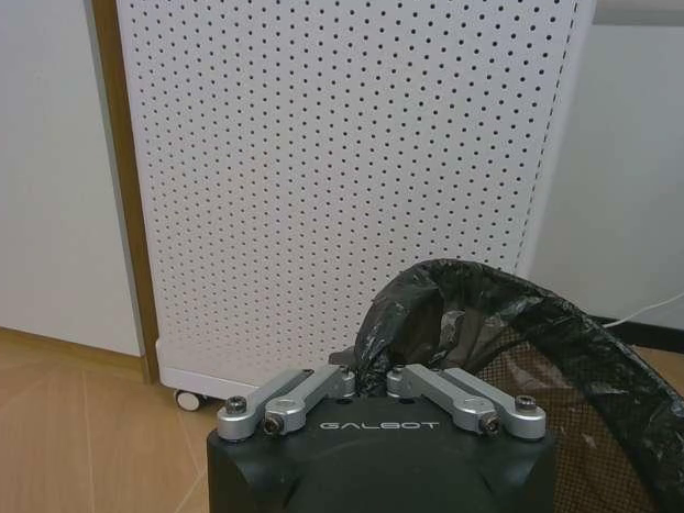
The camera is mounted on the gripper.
The photo places pixel (25, 330) at a depth of 0.845 m.
Pixel (25, 330) lies at a distance from pixel (589, 275) of about 1.232 m.
The range from the camera to pixel (611, 100) is 0.901 m.
The camera depth at pixel (84, 115) is 0.638 m.
The camera is separated from pixel (589, 275) by 1.036 m.
